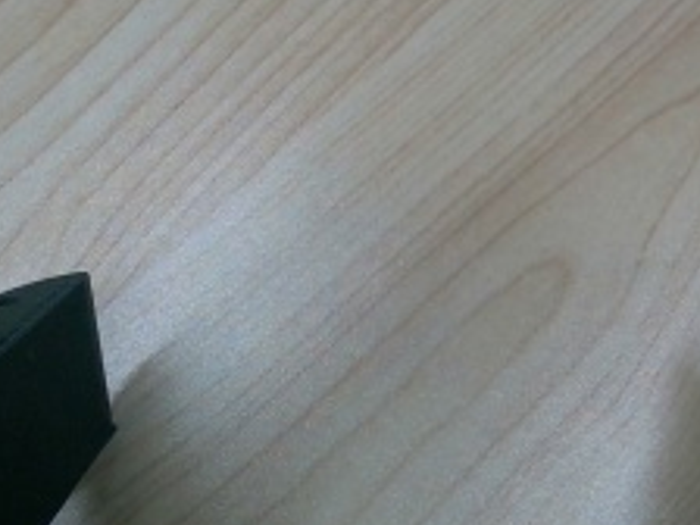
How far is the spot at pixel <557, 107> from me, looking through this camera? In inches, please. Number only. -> 4.8
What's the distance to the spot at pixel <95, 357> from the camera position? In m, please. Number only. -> 0.083
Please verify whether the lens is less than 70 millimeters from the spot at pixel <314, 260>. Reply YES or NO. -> NO
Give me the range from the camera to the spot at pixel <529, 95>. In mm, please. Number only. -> 122
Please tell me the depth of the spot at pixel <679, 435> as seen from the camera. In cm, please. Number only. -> 9.4
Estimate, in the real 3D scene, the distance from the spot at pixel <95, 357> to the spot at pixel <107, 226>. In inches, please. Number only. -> 1.4
